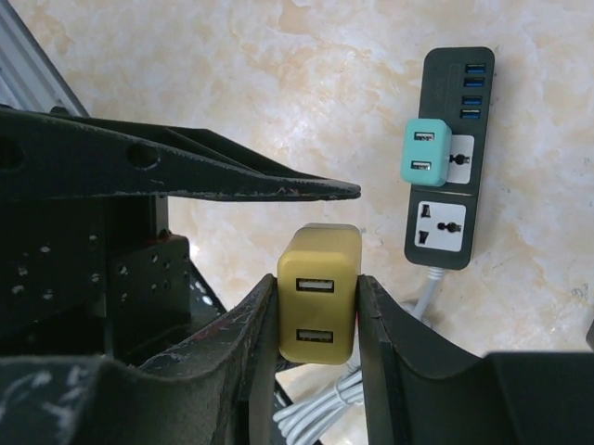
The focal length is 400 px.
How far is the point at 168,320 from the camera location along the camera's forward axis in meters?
0.187

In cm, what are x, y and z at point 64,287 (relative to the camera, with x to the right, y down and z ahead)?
(-7.3, 2.1, 13.4)

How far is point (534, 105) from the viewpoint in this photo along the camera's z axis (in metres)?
0.278

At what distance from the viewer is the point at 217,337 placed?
0.288 ft

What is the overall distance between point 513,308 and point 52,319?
295 mm

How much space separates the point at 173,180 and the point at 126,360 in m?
0.082

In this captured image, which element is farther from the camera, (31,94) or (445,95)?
(31,94)

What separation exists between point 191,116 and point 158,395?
1.354 feet

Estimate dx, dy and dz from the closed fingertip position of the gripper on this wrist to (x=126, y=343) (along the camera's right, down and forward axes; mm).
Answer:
(-77, 26, 15)

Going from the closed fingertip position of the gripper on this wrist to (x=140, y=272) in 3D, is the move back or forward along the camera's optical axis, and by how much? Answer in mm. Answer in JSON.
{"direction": "forward", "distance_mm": 19}

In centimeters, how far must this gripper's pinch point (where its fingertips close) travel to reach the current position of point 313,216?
21.9

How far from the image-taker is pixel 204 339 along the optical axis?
0.087m

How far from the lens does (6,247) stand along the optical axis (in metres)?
0.115

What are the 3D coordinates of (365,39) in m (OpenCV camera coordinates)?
(0.057, -0.153, 0.331)

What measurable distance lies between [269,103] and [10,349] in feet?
0.950

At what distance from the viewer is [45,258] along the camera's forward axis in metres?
0.127

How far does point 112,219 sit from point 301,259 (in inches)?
3.59

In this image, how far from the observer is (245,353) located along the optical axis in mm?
78

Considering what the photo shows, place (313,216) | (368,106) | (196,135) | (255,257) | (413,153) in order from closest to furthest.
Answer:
(196,135)
(413,153)
(368,106)
(313,216)
(255,257)

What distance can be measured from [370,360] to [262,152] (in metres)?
0.329

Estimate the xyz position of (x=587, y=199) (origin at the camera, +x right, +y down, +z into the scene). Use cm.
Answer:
(20.8, -1.6, 26.7)

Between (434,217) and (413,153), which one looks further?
(434,217)

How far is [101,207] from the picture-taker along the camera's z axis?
14.5 centimetres

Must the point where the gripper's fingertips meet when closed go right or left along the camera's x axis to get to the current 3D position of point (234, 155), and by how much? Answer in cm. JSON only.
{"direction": "left", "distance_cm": 3.6}

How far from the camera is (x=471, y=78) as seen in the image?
0.270 m

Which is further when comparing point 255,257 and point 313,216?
point 255,257

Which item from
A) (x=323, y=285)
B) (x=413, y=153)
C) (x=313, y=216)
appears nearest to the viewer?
(x=323, y=285)
